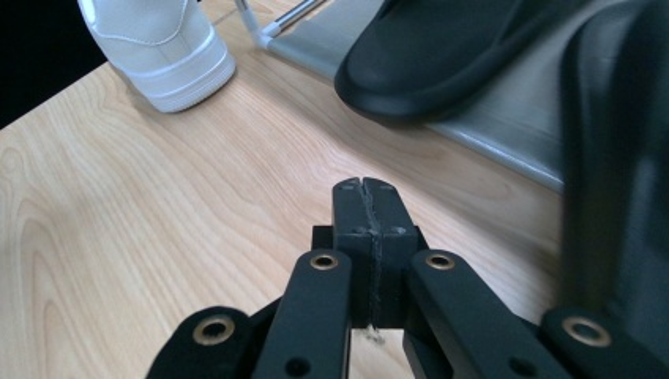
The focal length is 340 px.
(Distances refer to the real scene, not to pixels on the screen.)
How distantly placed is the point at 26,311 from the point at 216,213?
12.9 cm

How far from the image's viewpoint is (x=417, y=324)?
0.231ft

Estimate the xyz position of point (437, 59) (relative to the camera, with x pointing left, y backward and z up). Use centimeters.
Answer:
(-5.7, -18.8, 7.1)

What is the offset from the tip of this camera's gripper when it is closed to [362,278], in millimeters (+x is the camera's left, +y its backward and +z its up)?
(3, 36, -13)

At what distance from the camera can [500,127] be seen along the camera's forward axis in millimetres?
189

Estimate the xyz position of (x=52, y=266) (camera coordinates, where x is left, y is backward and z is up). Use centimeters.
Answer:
(18.4, -22.3, -5.0)

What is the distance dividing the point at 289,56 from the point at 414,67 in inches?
5.12

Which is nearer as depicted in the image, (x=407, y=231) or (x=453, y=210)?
(x=407, y=231)

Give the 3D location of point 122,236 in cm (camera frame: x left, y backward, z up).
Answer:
(13.8, -22.3, -3.1)

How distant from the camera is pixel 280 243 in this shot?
0.19 m

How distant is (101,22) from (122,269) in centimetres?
16.9

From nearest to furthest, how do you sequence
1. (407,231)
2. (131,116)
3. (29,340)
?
(407,231) → (29,340) → (131,116)

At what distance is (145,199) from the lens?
0.24 m

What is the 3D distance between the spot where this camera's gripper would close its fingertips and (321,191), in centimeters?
9.1

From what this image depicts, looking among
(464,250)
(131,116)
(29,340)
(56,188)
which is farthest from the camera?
(131,116)

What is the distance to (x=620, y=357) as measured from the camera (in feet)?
0.16

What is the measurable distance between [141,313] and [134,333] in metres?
0.01

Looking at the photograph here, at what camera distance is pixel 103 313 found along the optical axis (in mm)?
192

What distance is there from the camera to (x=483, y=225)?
16.6 cm

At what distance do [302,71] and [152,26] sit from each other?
0.11 m

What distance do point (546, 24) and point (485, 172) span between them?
9.7cm

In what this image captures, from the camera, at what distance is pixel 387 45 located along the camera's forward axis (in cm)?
20.7

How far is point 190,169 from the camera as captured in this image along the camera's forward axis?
24.3 centimetres

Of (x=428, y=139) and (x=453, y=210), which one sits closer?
(x=453, y=210)

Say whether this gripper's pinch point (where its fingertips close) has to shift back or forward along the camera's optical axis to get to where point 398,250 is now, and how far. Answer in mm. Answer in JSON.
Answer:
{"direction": "back", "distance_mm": 39}

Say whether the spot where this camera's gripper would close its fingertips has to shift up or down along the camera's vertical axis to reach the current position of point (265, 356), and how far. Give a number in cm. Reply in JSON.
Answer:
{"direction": "down", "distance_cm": 1.7}
